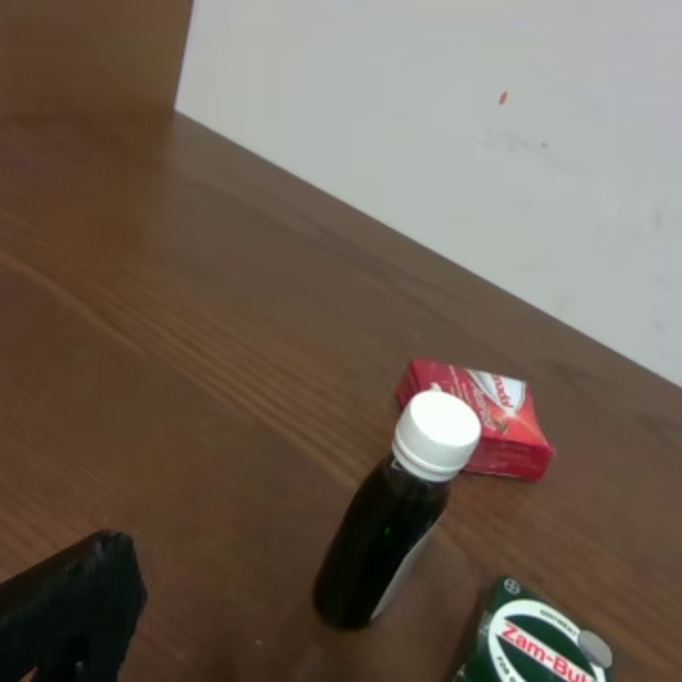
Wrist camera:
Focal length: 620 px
If you covered the right half of this photo with your hand, would most of the red box @ (516,451) still be visible?
A. no
B. yes
A
Would a person facing the camera need to reach to their right to get the green Zam-Buk box @ (529,645)?
A. no
B. yes
A
Swinging the camera left or right would put the red box @ (516,451) farther from the centre of view. Which is it?
A. right
B. left
B
